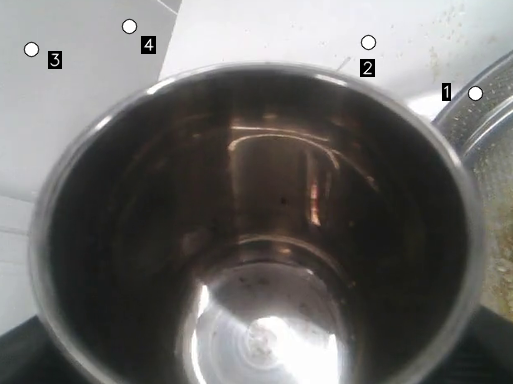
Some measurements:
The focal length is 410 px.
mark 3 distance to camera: 61.1 cm.
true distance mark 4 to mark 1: 62.0 cm.
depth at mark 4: 68.7 cm.
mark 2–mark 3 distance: 52.4 cm.
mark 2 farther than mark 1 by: 11.3 cm.
